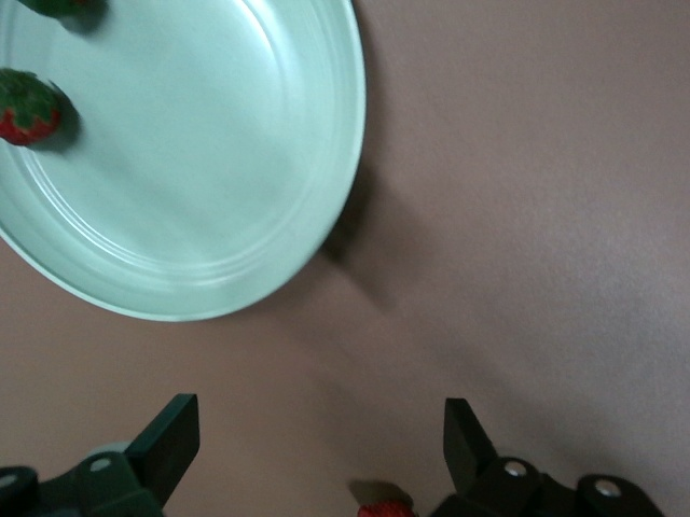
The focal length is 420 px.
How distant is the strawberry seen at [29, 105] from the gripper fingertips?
18.7 cm.
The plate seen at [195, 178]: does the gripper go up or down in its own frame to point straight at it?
Up.
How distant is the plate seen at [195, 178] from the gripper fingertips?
12.6 cm.
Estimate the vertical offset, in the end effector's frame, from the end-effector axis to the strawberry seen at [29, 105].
Up by 13.0 cm.
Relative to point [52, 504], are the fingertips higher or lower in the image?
Higher.
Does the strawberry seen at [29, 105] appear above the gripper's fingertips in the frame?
Yes.
